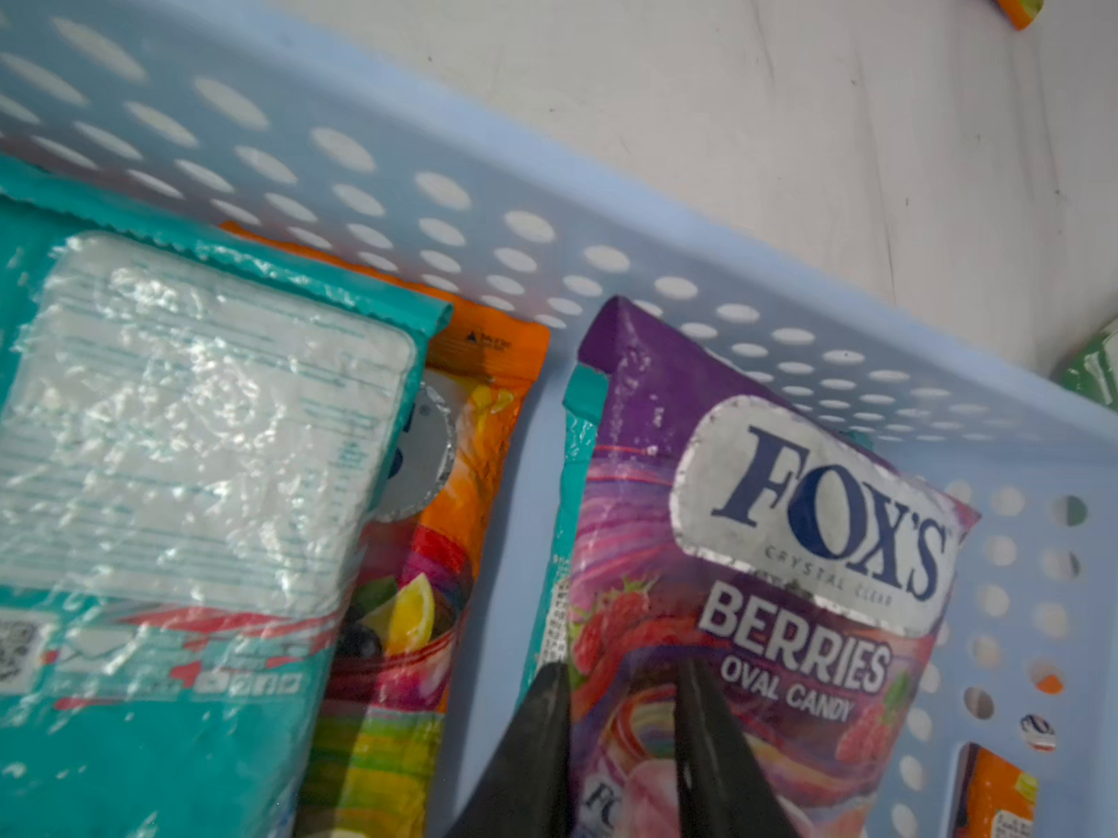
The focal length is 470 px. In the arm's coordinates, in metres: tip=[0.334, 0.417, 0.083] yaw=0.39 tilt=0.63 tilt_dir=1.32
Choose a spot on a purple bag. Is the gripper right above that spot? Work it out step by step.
Purple bag: at (765, 554)
Going straight down, the gripper lands at: (625, 686)
Error right in the picture ~ 0.023 m
Error up in the picture ~ 0.026 m
Picture right, in the arm's axes = (cos(yaw), sin(yaw)) = (cos(0.39), sin(0.39)) = (0.925, 0.380)
Picture up, in the arm's axes = (-sin(yaw), cos(yaw)) = (-0.380, 0.925)
Move = error right * picture right + error up * picture up = 0.023 * (0.925, 0.380) + 0.026 * (-0.380, 0.925) = (0.011, 0.033) m
Goal = tip + move = (0.334, 0.417) + (0.011, 0.033) = (0.345, 0.450) m
Length of the move = sqrt(0.011**2 + 0.033**2) = 0.035 m
Lined up (within 0.02 m)? 0.035 >= 0.02, so no
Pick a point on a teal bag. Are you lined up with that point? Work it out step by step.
Teal bag: at (197, 373)
Going straight down, the gripper lands at: (625, 686)
Error right in the picture ~ -0.078 m
Error up in the picture ~ 0.057 m
Picture right, in the arm's axes = (cos(yaw), sin(yaw)) = (cos(0.39), sin(0.39)) = (0.925, 0.380)
Picture up, in the arm's axes = (-sin(yaw), cos(yaw)) = (-0.380, 0.925)
Move = error right * picture right + error up * picture up = -0.078 * (0.925, 0.380) + 0.057 * (-0.380, 0.925) = (-0.094, 0.023) m
Goal = tip + move = (0.334, 0.417) + (-0.094, 0.023) = (0.240, 0.440) m
Length of the move = sqrt((-0.094)**2 + 0.023**2) = 0.097 m
Lined up (within 0.02 m)? 0.097 >= 0.02, so no
